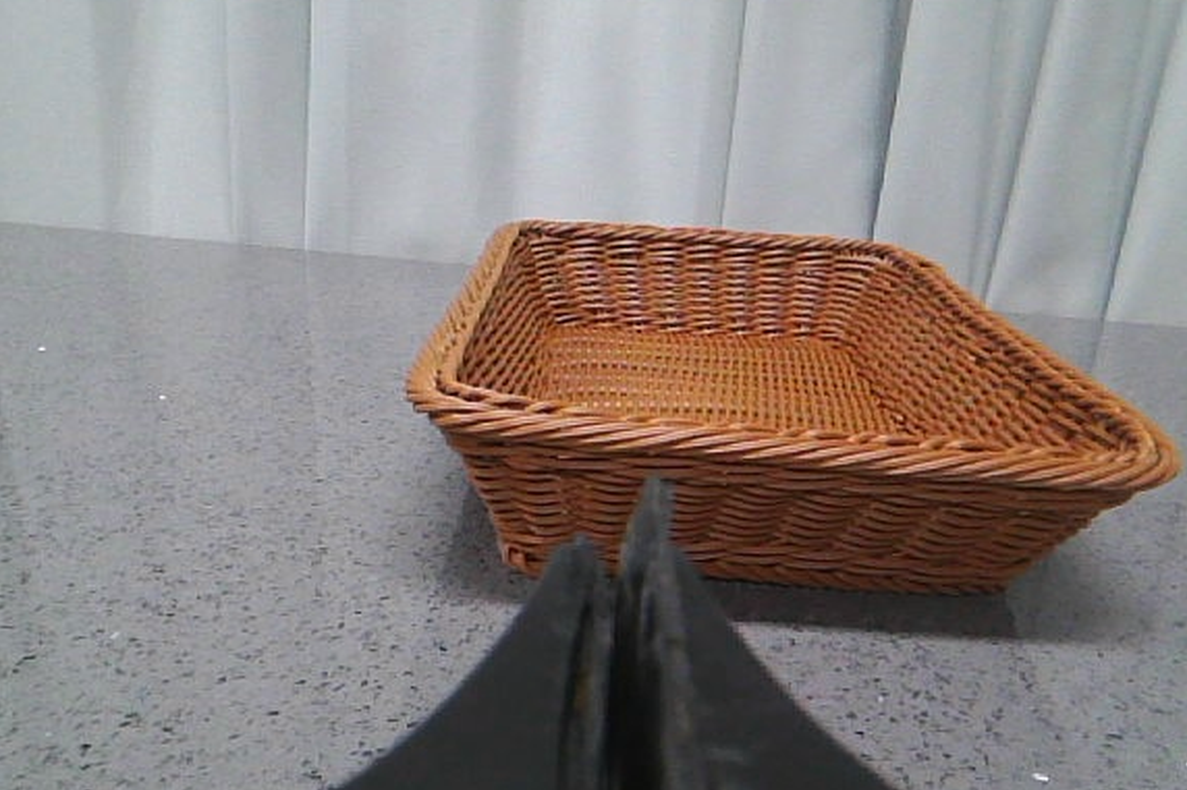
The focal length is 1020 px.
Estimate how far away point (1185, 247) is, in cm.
77.8
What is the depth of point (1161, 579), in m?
0.379
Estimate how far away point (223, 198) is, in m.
0.778
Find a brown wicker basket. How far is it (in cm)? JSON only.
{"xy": [793, 453], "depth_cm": 29.1}
